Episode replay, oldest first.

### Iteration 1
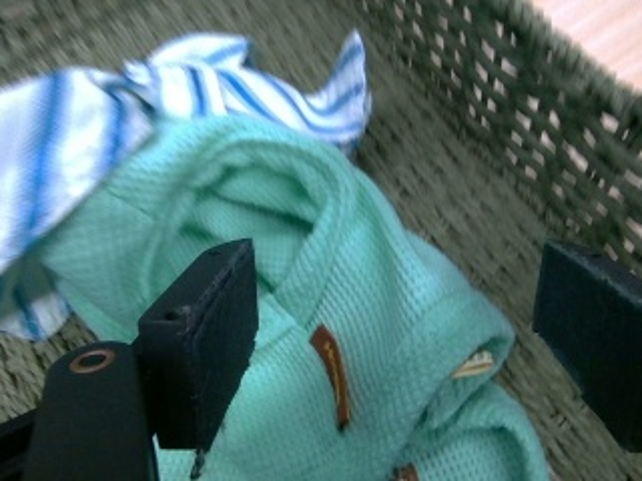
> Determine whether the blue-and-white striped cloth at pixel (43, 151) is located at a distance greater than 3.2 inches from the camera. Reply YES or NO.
YES
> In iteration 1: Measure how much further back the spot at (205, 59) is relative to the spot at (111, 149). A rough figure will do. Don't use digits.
two inches
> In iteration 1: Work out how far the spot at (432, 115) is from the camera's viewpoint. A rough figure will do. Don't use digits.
seven inches

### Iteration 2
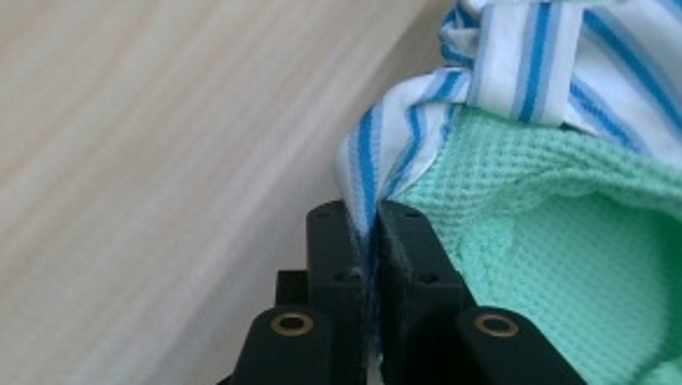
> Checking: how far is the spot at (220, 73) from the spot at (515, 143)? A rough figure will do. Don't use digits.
four inches
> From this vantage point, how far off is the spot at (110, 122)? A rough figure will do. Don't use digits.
six inches
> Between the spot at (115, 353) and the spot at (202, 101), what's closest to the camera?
the spot at (115, 353)
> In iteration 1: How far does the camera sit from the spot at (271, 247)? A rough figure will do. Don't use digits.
six inches
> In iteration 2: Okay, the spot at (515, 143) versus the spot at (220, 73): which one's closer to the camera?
the spot at (515, 143)
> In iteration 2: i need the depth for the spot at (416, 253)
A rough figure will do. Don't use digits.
three inches
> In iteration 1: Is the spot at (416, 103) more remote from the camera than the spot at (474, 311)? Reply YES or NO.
YES
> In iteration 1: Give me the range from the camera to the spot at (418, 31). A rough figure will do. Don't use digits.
six inches
